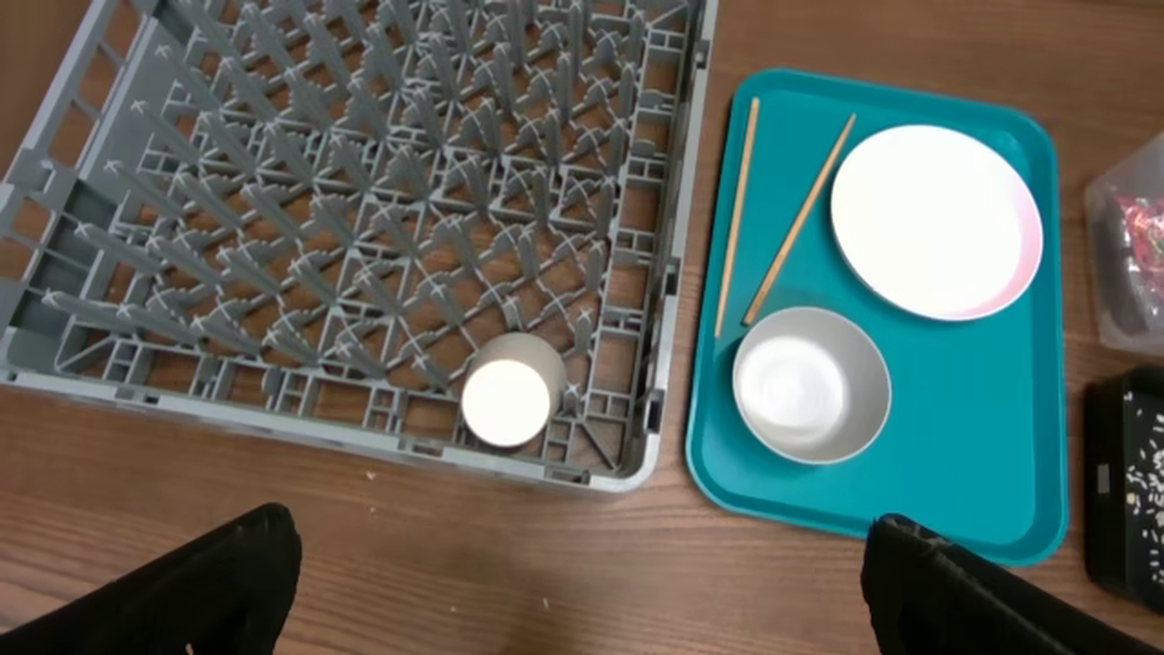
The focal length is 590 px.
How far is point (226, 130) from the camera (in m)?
0.49
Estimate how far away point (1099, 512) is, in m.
0.46
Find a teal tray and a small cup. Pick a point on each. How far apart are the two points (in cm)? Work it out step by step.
Teal tray: at (964, 464), depth ≈ 47.8 cm
Small cup: at (810, 373), depth ≈ 48.7 cm
Difference across the image ≈ 14.4 cm
Depth difference = 48.7 - 47.8 = 0.9 cm
Distance = sqrt(difference across the image^2 + depth difference^2) = sqrt(14.4^2 + 0.9^2) = 14.4 cm
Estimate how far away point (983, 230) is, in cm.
52.7
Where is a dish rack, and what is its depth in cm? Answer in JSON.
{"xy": [333, 188], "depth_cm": 51.5}
